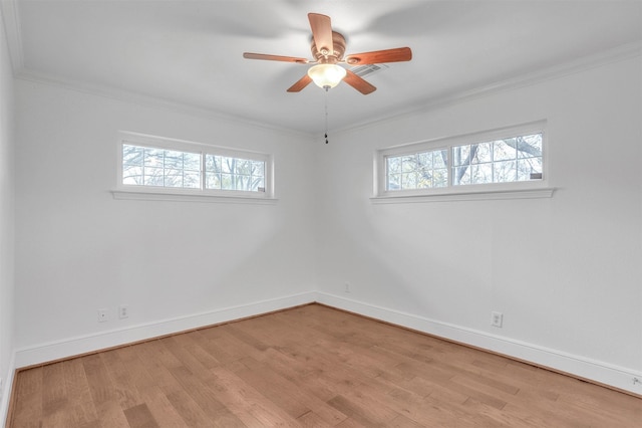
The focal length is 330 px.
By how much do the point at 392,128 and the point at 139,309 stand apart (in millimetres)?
3288

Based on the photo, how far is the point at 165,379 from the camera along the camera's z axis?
2455mm

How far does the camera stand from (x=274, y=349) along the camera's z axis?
119 inches

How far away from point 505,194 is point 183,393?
119 inches

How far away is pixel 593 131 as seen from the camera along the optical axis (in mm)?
2469

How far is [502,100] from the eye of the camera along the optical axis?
2934 mm

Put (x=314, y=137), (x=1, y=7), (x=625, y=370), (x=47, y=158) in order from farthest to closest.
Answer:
(x=314, y=137)
(x=47, y=158)
(x=625, y=370)
(x=1, y=7)

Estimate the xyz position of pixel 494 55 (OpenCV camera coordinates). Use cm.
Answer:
(128, -117, 243)

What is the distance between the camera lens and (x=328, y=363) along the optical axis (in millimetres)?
2727

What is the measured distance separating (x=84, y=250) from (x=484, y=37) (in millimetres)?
3590

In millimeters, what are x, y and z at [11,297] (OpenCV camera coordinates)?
(-2258, 611, 2391)

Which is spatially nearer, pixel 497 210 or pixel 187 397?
pixel 187 397

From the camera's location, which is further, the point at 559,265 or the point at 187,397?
the point at 559,265

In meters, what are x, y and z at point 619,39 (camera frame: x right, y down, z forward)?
(2.02, -1.18, 2.22)

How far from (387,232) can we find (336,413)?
218 centimetres

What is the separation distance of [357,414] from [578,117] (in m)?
2.71

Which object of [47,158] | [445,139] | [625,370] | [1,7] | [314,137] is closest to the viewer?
[1,7]

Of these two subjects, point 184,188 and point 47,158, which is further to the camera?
point 184,188

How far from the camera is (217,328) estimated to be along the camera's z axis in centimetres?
360

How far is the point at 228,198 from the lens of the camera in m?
3.87

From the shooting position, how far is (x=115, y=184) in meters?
3.09

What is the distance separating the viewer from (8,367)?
7.28ft

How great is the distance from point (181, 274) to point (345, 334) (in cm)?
185
